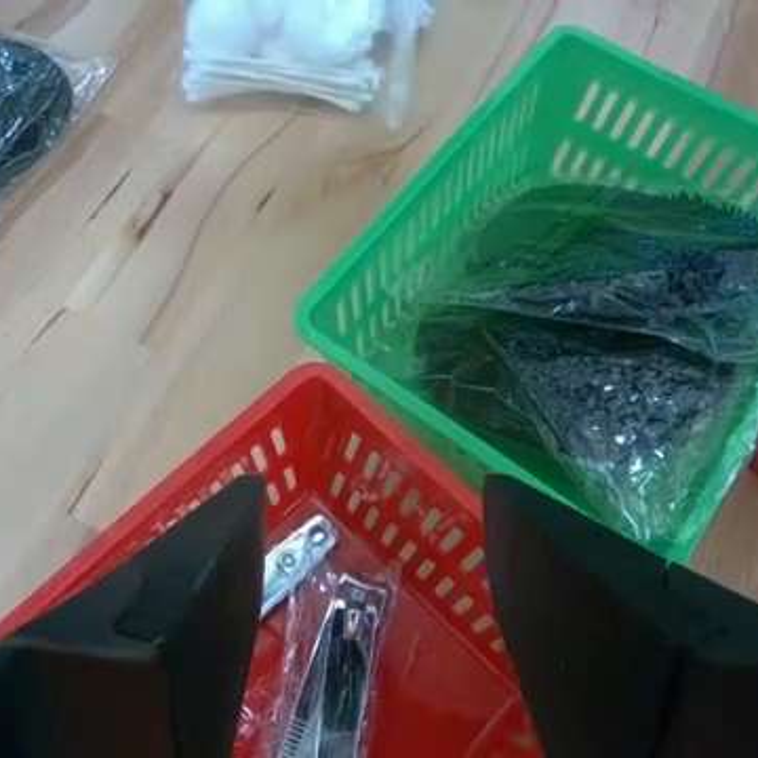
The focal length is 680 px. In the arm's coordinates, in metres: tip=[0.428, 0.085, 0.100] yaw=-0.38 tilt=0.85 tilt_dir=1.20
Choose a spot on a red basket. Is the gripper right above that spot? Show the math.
Red basket: pixel (369, 474)
Spot straight below the gripper: (363, 615)
Gap right in the image ≈ 0.002 m
Gap up in the image ≈ 0.032 m
Image right, in the arm's axes = (cos(yaw), sin(yaw)) = (cos(-0.38), sin(-0.38)) = (0.929, -0.371)
Image up, in the arm's axes = (-sin(yaw), cos(yaw)) = (0.371, 0.929)
Move = gap right × image right + gap up × image up = 0.002 × (0.929, -0.371) + 0.032 × (0.371, 0.929) = (0.014, 0.029) m
Target = tip + move = (0.428, 0.085) + (0.014, 0.029) = (0.442, 0.114) m
Distance to move = √(0.014² + 0.029²) = 0.032 m
Lined up (within 0.02 m)? 0.032 ≥ 0.02, so no
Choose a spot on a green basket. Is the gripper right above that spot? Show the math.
Green basket: pixel (594, 232)
Spot straight below the gripper: (363, 615)
Gap right in the image ≈ 0.073 m
Gap up in the image ≈ 0.106 m
Image right, in the arm's axes = (cos(yaw), sin(yaw)) = (cos(-0.38), sin(-0.38)) = (0.929, -0.371)
Image up, in the arm's axes = (-sin(yaw), cos(yaw)) = (0.371, 0.929)
Move = gap right × image right + gap up × image up = 0.073 × (0.929, -0.371) + 0.106 × (0.371, 0.929) = (0.107, 0.071) m
Target = tip + move = (0.428, 0.085) + (0.107, 0.071) = (0.535, 0.156) m
Distance to move = √(0.107² + 0.071²) = 0.128 m
Lined up (within 0.02 m)? 0.128 ≥ 0.02, so no
